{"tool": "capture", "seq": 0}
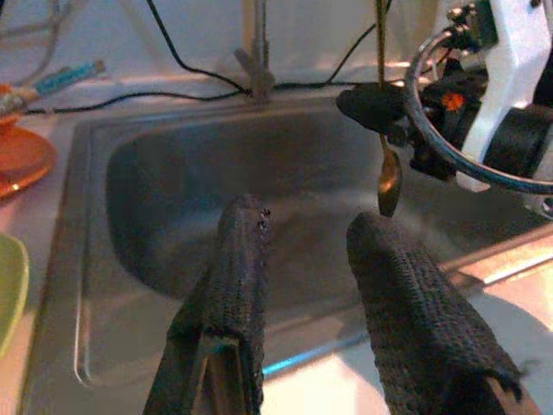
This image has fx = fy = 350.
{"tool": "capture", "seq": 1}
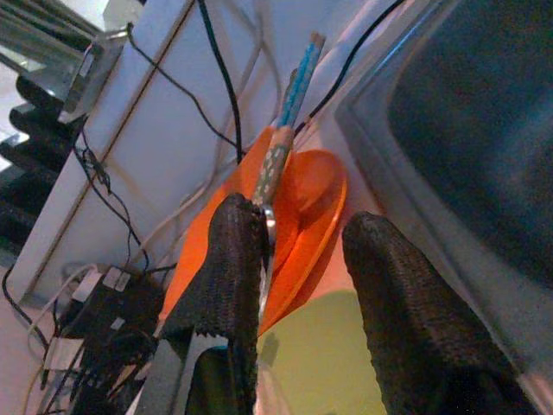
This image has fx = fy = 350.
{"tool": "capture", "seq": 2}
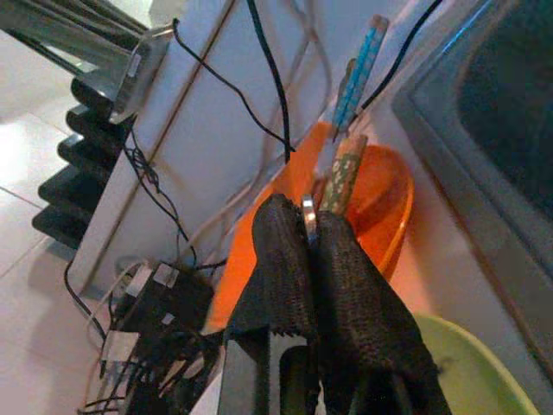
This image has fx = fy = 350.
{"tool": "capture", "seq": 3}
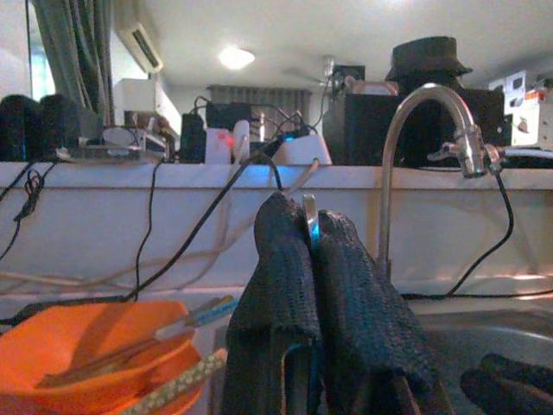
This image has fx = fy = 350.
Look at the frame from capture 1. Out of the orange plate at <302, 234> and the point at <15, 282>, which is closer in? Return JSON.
{"estimate": "orange plate at <302, 234>"}

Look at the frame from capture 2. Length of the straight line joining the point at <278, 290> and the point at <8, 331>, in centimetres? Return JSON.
{"estimate_cm": 70.3}

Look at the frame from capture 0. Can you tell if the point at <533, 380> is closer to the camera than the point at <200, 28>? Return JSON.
{"estimate": true}

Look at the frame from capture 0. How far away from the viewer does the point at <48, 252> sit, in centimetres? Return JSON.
{"estimate_cm": 23.8}

